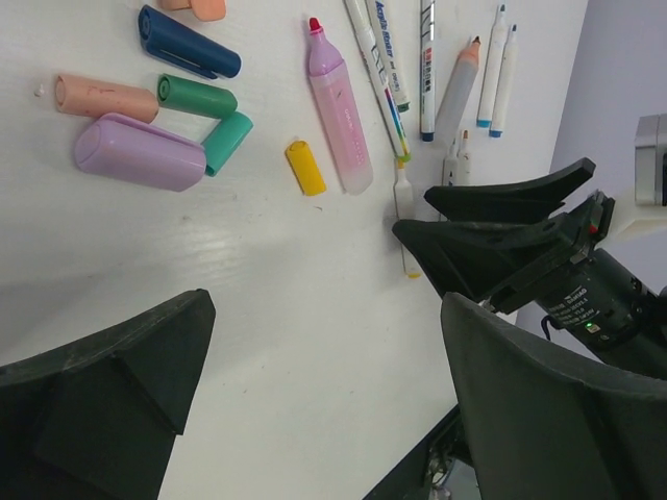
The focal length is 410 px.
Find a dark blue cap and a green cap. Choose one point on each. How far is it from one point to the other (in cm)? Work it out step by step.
Dark blue cap: pixel (168, 41), depth ≈ 14.8 cm
Green cap: pixel (179, 94), depth ≈ 15.7 cm
Difference in the image plane ≈ 1.6 cm
Depth difference = 15.7 - 14.8 = 0.9 cm
Straight-line distance = sqrt(difference in the image plane^2 + depth difference^2) = sqrt(1.6^2 + 0.9^2) = 1.8 cm
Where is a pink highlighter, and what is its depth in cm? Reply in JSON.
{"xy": [327, 68], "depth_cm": 21.2}
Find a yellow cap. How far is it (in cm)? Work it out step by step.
Position in the image: (299, 155)
Opposite edges: (293, 142), (317, 193)
Size in pixels = sqrt((317 - 293)^2 + (193 - 142)^2) = 56 px
True size ≈ 3.1 cm
Distance from the camera = focal length * true size / size in pixels = 410 * 3.1 / 56 = 22.7 cm
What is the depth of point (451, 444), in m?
0.584
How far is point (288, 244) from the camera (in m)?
0.238
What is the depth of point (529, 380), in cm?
8.0
